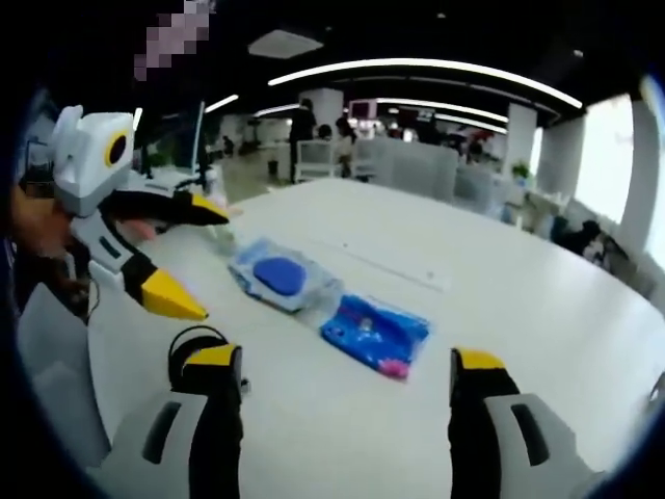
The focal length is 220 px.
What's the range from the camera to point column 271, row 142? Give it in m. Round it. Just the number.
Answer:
4.80
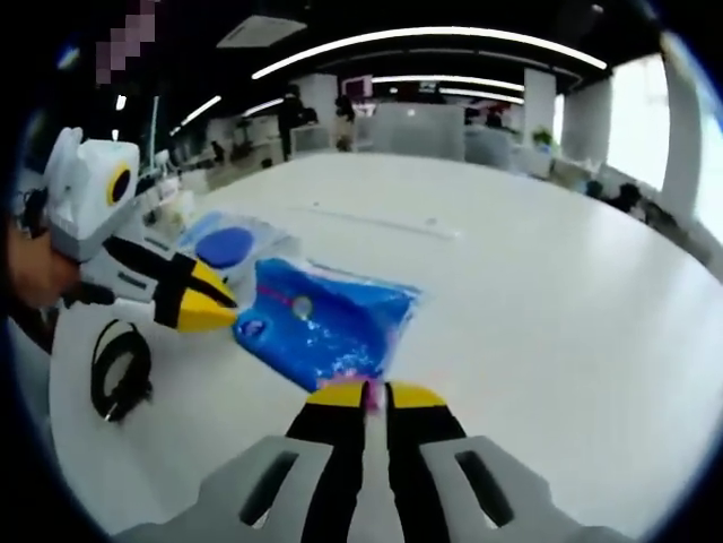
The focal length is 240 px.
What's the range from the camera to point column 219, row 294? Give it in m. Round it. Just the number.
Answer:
0.16
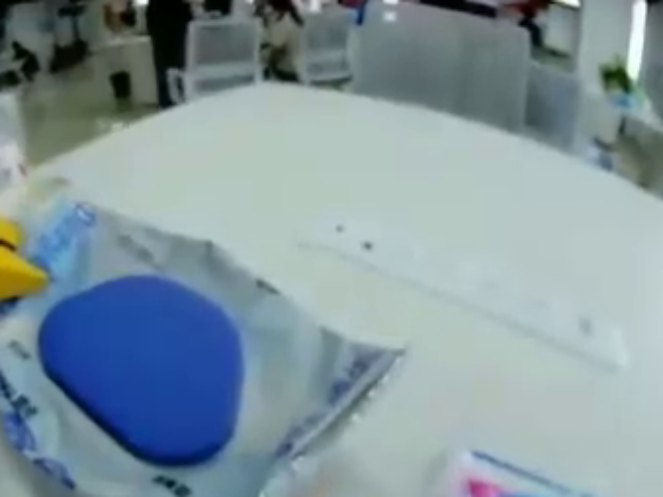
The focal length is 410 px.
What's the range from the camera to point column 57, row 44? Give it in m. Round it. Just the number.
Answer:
3.92
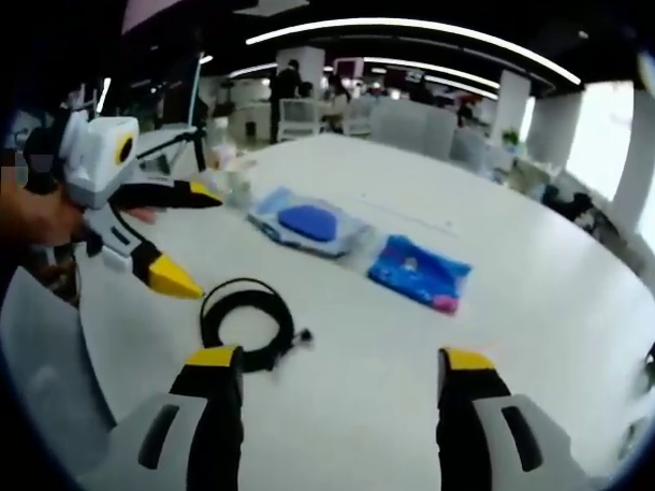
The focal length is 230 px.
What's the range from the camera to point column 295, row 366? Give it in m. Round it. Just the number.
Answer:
0.20
